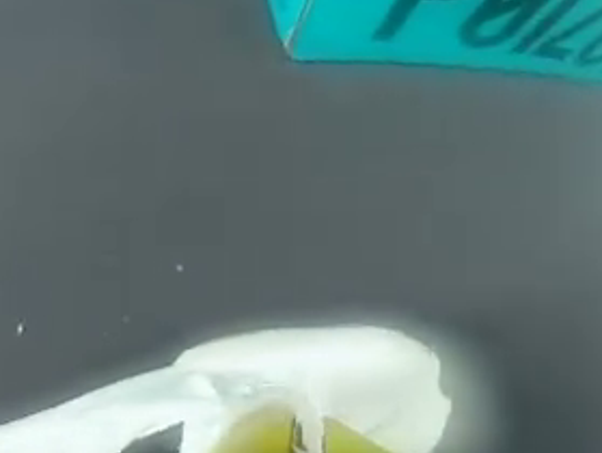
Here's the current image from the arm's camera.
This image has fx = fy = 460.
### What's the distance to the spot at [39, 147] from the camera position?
about 22.2 centimeters

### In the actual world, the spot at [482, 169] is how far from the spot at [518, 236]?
about 5.2 centimeters

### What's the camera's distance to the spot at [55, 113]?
about 23.0 centimeters

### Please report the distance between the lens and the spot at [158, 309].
about 21.4 centimeters

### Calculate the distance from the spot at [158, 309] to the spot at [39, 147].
about 11.4 centimeters

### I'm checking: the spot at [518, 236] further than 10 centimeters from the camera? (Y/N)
Y

